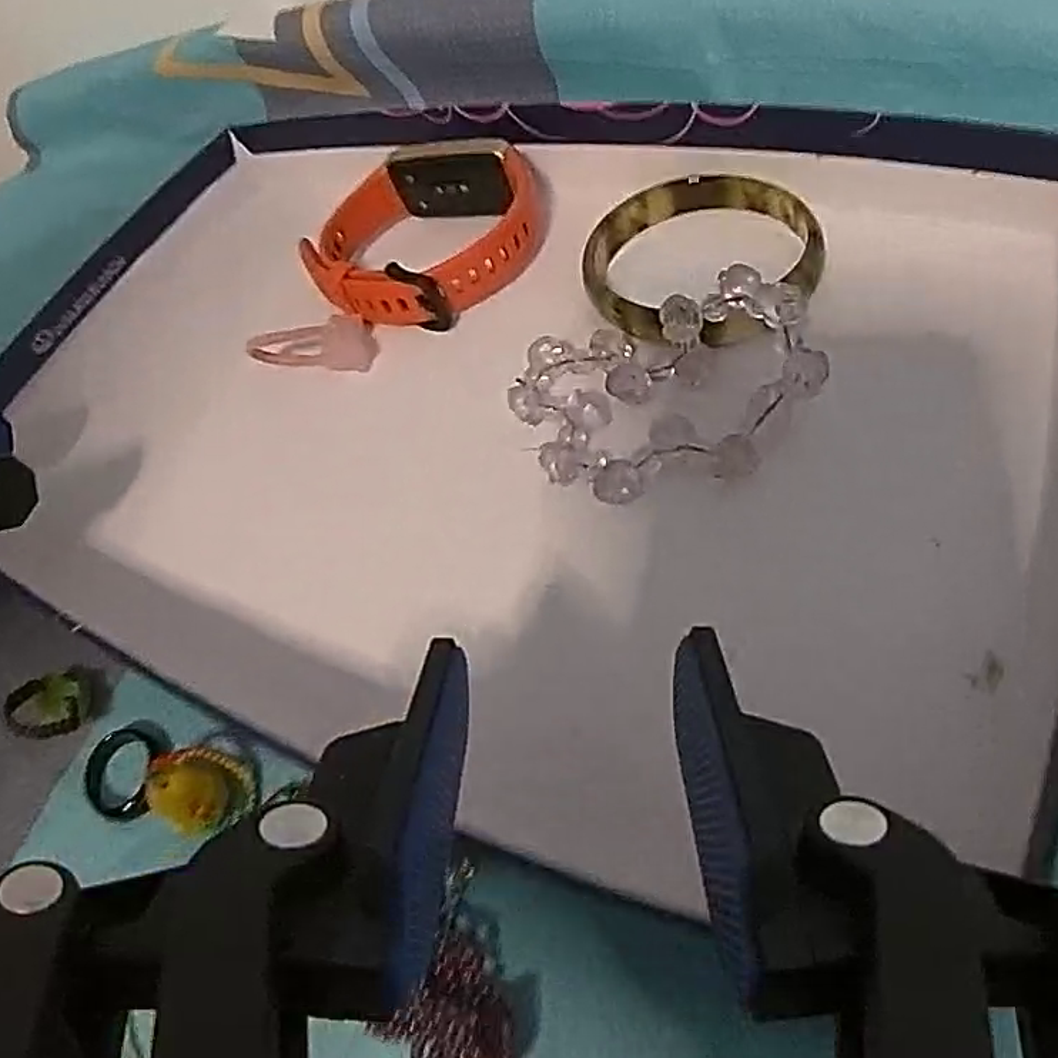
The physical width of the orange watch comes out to 2.6 inches.
